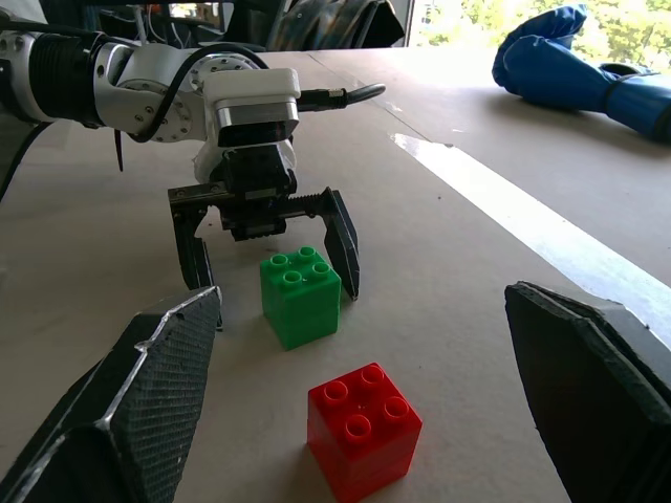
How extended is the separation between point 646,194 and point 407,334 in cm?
29.9

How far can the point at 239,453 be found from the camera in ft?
0.553

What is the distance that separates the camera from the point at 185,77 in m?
0.278

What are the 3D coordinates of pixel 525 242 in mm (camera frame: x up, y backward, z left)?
(8, -301, -144)

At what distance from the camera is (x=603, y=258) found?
28.9 cm

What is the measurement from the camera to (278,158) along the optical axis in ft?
0.805

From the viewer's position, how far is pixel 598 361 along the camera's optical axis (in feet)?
0.217

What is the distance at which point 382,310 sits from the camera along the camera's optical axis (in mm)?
240

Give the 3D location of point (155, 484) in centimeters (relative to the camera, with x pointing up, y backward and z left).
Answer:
(-3.7, -6.6, 2.7)

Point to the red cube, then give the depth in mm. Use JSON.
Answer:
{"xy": [362, 429], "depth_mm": 143}

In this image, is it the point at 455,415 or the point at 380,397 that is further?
the point at 455,415

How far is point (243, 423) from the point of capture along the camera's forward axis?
17.9cm

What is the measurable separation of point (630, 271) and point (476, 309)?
124 millimetres

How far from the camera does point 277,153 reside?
24.7cm

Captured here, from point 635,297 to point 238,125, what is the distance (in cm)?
25.9

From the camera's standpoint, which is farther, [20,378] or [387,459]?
[20,378]

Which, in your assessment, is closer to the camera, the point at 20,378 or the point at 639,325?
the point at 639,325

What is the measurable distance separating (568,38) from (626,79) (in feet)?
0.366
